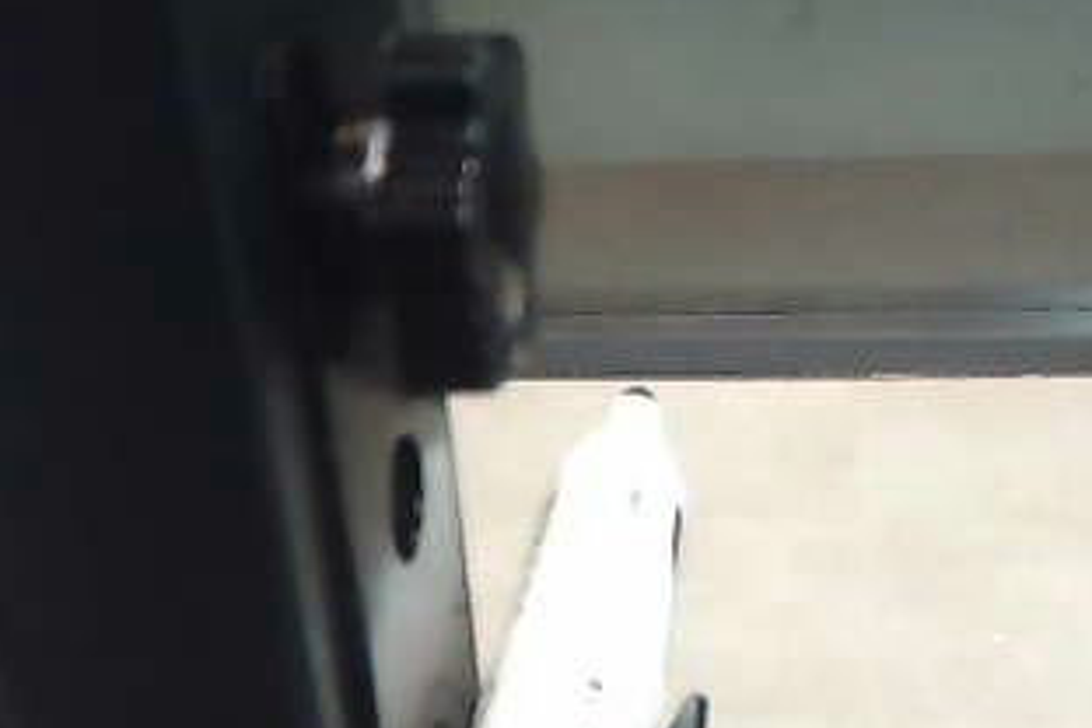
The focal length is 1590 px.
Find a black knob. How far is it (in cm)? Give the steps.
Pixel: (435, 180)
Opposite edges: (435, 36), (435, 390)
Apparent size = 390 − 36 = 354 px
Actual size ≈ 2.2 cm
Depth = focal length × actual size ÷ apparent size = 1590 × 2.2 ÷ 354 = 9.9 cm
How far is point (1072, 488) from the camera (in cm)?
166.5
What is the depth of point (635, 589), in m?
0.142
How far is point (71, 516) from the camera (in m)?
0.093
